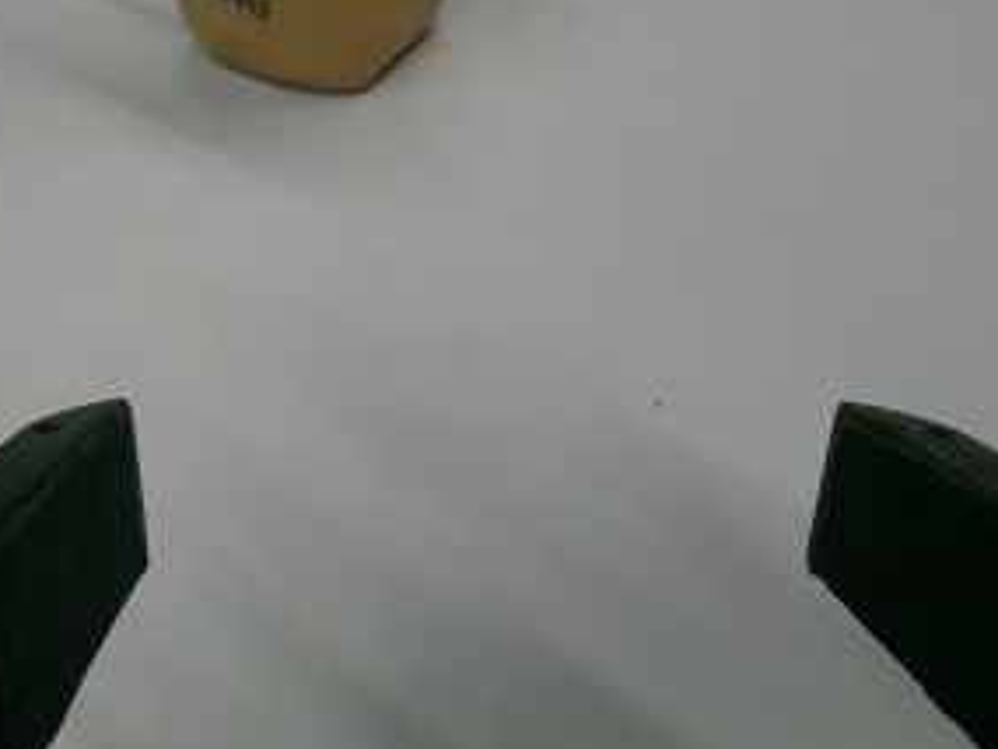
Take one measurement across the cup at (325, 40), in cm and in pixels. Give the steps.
Real size: about 6.9 cm
Endpoints: (197, 40), (418, 40)
Apparent size = 418 - 197 = 221 px
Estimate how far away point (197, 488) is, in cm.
15.7
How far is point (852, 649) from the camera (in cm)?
12.9
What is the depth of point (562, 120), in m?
0.22
